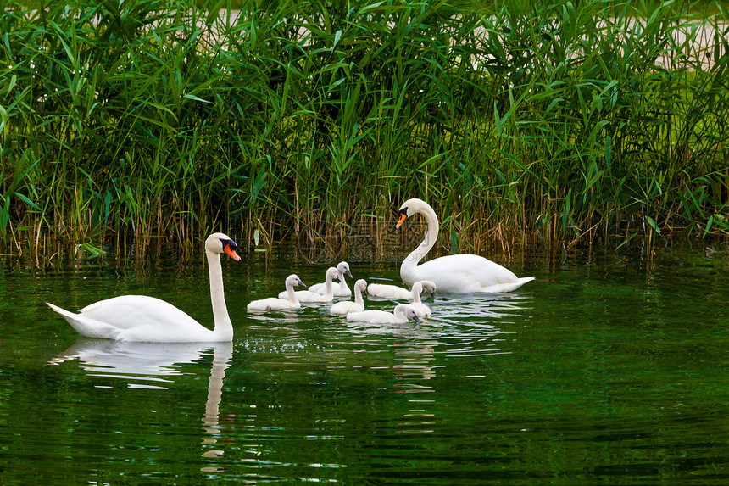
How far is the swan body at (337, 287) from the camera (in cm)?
1929.7
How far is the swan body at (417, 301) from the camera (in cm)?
1787.5
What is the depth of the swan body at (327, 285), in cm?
1879.7
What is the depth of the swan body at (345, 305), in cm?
1734.4
